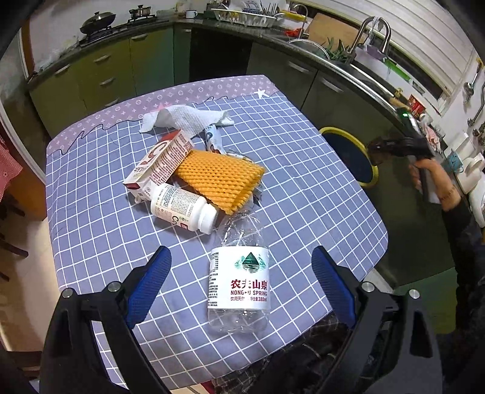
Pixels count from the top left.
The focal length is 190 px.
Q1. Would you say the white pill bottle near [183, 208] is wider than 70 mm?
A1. No.

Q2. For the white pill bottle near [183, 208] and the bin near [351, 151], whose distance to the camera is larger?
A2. The bin.

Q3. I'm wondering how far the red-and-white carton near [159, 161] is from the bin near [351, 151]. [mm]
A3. 594 mm.

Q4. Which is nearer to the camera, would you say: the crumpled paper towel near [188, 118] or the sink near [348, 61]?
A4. The crumpled paper towel.

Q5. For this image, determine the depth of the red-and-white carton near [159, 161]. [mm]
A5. 233 mm.

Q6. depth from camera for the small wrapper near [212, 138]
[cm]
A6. 30.2 cm.

